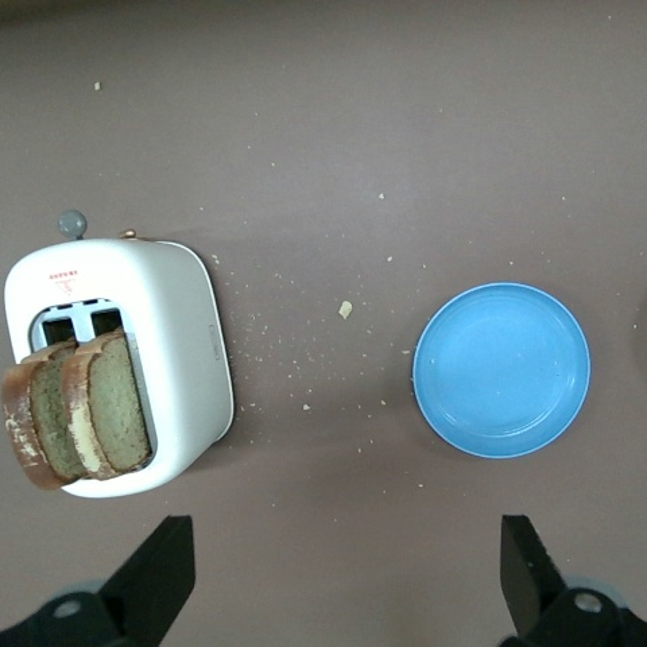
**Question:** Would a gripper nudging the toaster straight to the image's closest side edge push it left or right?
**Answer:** Left

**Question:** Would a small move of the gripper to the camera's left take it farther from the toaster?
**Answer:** No

